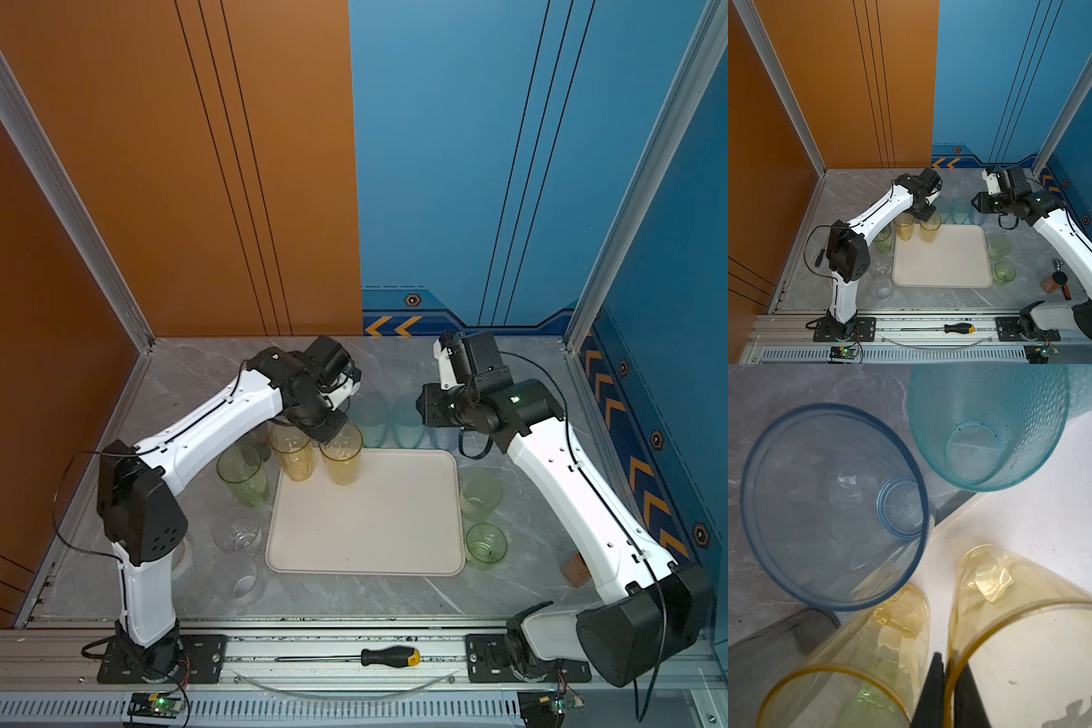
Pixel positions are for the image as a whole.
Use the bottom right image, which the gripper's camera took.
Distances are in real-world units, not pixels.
(1) How far apart, point to point, are pixel (x=978, y=658) and pixel (x=997, y=500)?
Solution: 0.142 meters
(2) Give me the range from the camera to pixel (x=765, y=552).
Solution: 0.114 meters
(3) Is pixel (x=978, y=658) less than 0.08 meters from the camera? Reply YES or NO.
Solution: NO
(4) How far does pixel (x=997, y=500) lie from the point of view of this shot?
Solution: 0.208 meters
(5) If I'm looking through this camera, how far away is pixel (x=934, y=567)?
Solution: 0.236 meters
(6) Pixel (x=799, y=688) or pixel (x=782, y=365), farther from camera?
Solution: pixel (x=782, y=365)
(7) What's the depth of pixel (x=812, y=388) in this frame?
Solution: 0.237 meters
